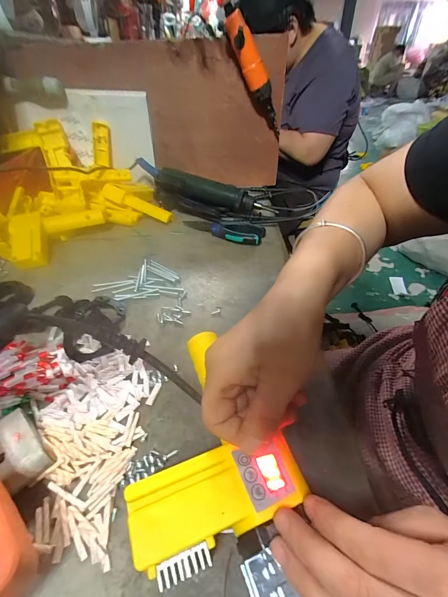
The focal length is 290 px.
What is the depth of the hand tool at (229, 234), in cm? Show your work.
Opposite edges: (184, 223), (265, 234)
Real span parallel to the image plane ~ 15.0 cm
Span in pixels = sqrt((265 - 184)**2 + (234 - 223)**2) = 82 px
Distance = focal length * real span / span in pixels = 290 * 15.0 / 82 = 53.0 cm
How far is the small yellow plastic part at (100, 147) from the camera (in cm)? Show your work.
Opposite edges: (100, 122), (103, 167)
Real span parallel to the image plane ~ 9.9 cm
Span in pixels = sqrt((103 - 100)**2 + (167 - 122)**2) = 45 px
Distance = focal length * real span / span in pixels = 290 * 9.9 / 45 = 63.8 cm
